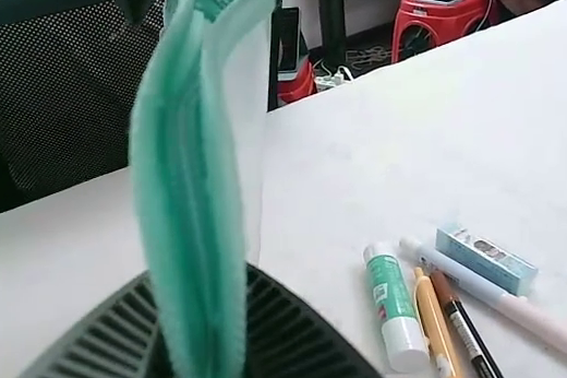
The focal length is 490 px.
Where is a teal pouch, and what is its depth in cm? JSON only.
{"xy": [197, 175], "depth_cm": 10.2}
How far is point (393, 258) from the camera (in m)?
0.299
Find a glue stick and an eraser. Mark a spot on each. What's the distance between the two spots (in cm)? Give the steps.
Glue stick: at (393, 294), depth ≈ 27.3 cm
Eraser: at (484, 258), depth ≈ 28.6 cm
Difference across the image ≈ 6.0 cm
Depth difference = 28.6 − 27.3 = 1.3 cm
Straight-line distance = √(difference across the image² + depth difference²) = √(6.0² + 1.3²) = 6.1 cm
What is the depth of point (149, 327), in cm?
9.9
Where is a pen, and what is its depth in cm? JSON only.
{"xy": [478, 355], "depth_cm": 24.6}
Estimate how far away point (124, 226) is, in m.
0.411
